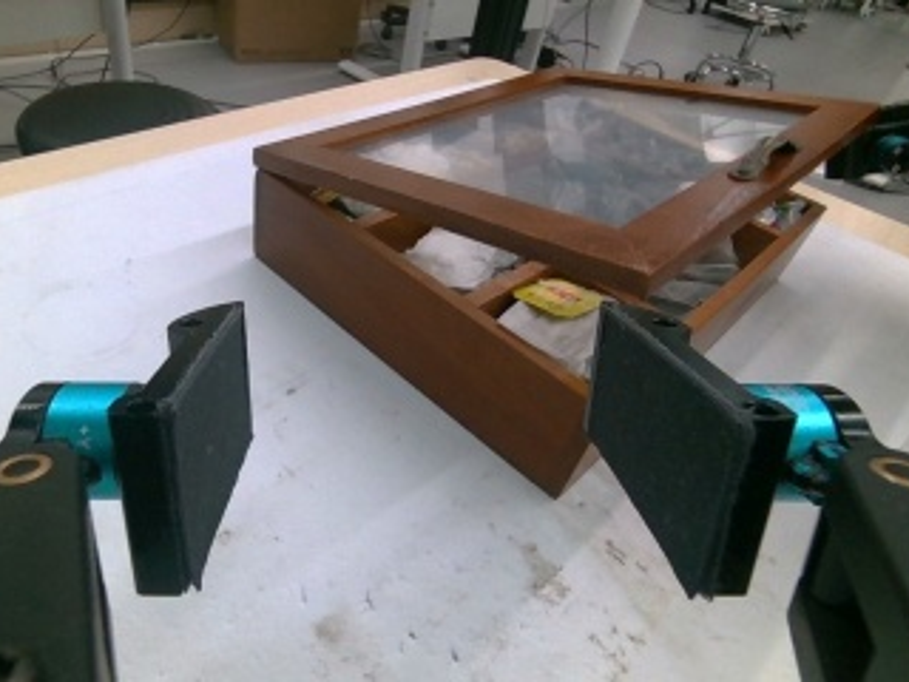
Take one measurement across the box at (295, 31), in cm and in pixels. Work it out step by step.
Real size ≈ 54.4 cm
Edges: (220, 31), (356, 31)
Size in pixels = 356 - 220 = 136 px
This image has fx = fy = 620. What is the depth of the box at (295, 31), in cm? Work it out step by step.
Depth = focal length * real size / size in pixels = 620 * 54.4 / 136 = 248.0 cm
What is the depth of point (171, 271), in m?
0.310
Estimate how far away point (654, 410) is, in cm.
9.1
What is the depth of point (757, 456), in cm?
7.2
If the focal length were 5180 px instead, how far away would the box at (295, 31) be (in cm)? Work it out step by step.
Depth = focal length * real size / size in pixels = 5180 * 54.4 / 136 = 2072.0 cm
